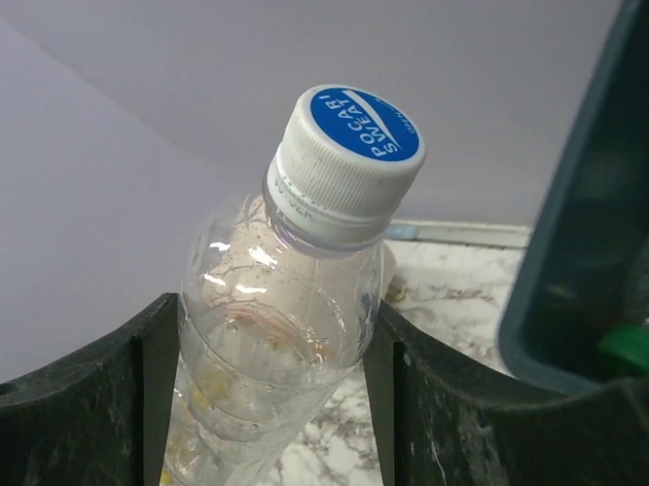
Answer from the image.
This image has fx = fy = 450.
(1) Is the surface at (476,175) or is the surface at (140,434) the farther one from the camera?
Solution: Looks like the surface at (476,175).
(2) Tell me the distance from the viewpoint to the surface at (49,245). [centimetres]
Solution: Its depth is about 78.4 centimetres.
(3) Compare the surface at (77,424) with the surface at (477,131): which one is closer to the camera?
Solution: The surface at (77,424) sits closer.
(4) From this vantage point, how far off is the surface at (312,149), in centimetres?
Solution: 9.9 centimetres from the camera.
(5) Roughly how far is the surface at (476,175) from the surface at (49,245) in the actual scene, in centimetres?
Solution: roughly 73.4 centimetres
(6) Please give distance of the surface at (312,149) from the surface at (381,162). [centimetres]
Solution: Roughly 1.5 centimetres in a straight line.
